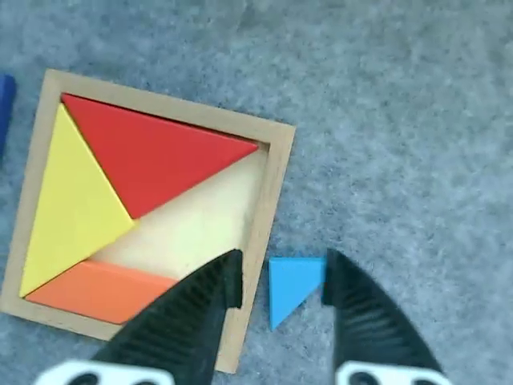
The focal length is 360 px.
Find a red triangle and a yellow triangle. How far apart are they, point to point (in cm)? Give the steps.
Red triangle: pixel (152, 158), depth ≈ 16.8 cm
Yellow triangle: pixel (81, 214), depth ≈ 16.9 cm
Difference across the image ≈ 4.2 cm
Depth difference = 16.9 − 16.8 = 0.1 cm
Straight-line distance = √(difference across the image² + depth difference²) = √(4.2² + 0.1²) = 4.2 cm
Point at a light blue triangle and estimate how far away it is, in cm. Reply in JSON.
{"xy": [294, 277], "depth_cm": 16.7}
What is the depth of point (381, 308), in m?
0.096
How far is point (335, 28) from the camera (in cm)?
16.9
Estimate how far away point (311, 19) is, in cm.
16.9
